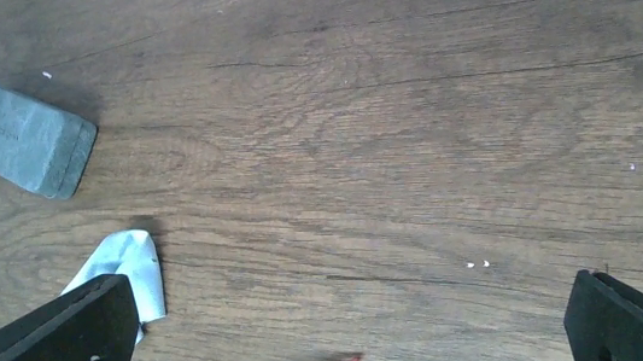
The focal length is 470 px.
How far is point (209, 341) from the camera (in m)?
0.297
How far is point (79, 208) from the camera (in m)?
0.378
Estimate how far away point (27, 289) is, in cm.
38.5
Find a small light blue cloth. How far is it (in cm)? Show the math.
Pixel: (124, 251)
Edges: (93, 254), (166, 311)
Apparent size = √((166 − 93)² + (311 − 254)²) = 93 px
Actual size ≈ 6.3 cm
Depth = focal length × actual size / apparent size = 470 × 6.3 / 93 = 31.8 cm
